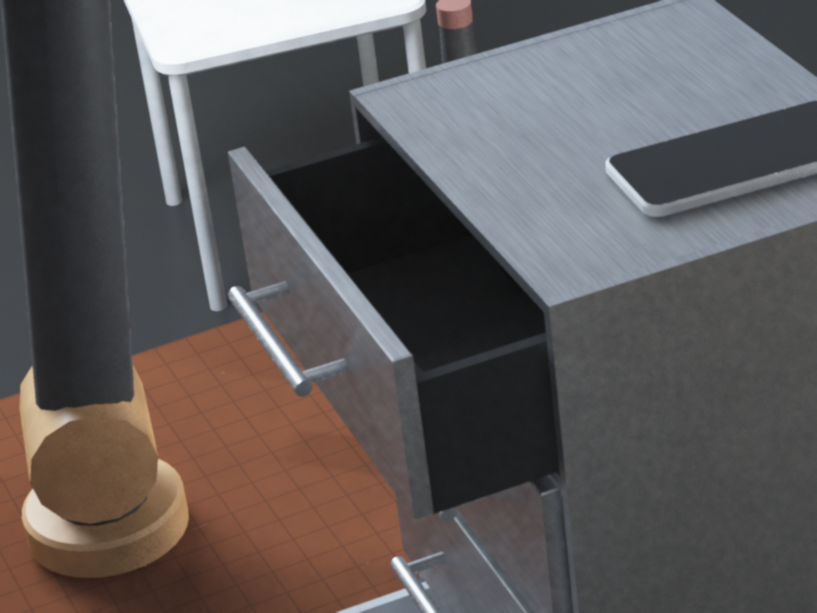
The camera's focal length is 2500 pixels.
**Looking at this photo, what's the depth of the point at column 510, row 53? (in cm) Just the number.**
164

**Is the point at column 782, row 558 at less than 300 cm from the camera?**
Yes.

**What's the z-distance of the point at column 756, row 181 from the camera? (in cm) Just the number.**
145

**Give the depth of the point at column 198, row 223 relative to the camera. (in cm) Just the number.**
401

